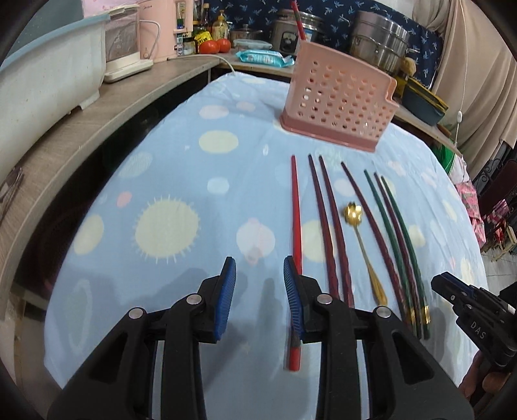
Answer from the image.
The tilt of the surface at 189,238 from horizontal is 0 deg.
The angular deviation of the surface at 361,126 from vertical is 3 deg.
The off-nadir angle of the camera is 37 deg.
